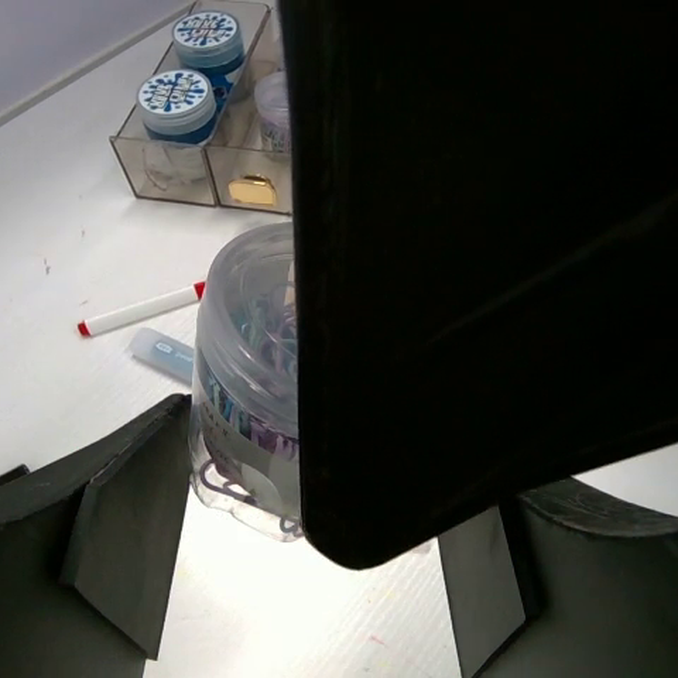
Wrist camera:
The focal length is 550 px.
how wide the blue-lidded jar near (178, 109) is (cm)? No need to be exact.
6 centimetres
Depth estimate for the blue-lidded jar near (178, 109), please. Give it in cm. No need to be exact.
45 centimetres
